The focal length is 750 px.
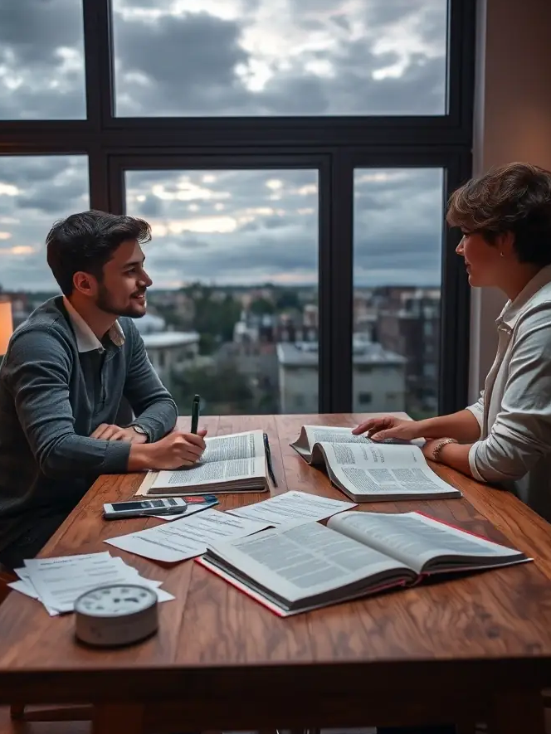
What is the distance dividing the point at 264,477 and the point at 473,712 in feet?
2.39

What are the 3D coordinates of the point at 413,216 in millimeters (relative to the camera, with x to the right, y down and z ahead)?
(649, -710, 3518)

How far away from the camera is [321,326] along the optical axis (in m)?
3.53

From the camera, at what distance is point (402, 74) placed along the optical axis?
136 inches

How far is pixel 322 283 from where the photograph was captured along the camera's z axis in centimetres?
349

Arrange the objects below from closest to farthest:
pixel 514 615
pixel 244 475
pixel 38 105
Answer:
1. pixel 514 615
2. pixel 244 475
3. pixel 38 105

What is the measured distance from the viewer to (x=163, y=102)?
134 inches

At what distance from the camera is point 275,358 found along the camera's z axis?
141 inches

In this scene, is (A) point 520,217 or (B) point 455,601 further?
(A) point 520,217

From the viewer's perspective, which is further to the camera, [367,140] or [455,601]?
[367,140]

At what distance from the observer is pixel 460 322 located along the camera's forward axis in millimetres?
3524

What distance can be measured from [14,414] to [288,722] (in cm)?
116

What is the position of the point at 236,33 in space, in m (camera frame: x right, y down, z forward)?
(-0.18, -1.52, 3.42)

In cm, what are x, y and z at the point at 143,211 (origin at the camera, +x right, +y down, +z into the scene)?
(-61, -73, 348)

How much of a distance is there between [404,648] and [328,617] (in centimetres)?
11

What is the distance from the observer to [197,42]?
135 inches

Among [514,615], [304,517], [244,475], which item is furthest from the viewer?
[244,475]

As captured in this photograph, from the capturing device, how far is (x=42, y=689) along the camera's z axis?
796mm

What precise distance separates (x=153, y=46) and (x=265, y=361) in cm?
153

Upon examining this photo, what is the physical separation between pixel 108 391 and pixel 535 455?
1156mm

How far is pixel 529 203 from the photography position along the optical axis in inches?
64.6

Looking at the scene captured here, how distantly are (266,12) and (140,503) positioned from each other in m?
2.77
